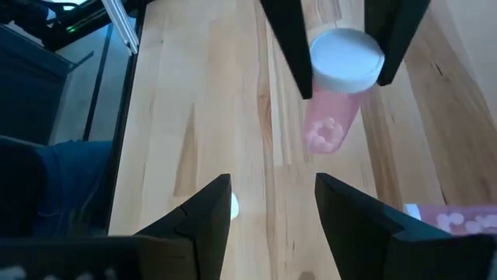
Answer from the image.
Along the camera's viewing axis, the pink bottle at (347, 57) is 8.8 cm out.
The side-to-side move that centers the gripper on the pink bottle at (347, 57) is 2.3 cm right.
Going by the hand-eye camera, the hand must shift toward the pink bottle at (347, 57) up.
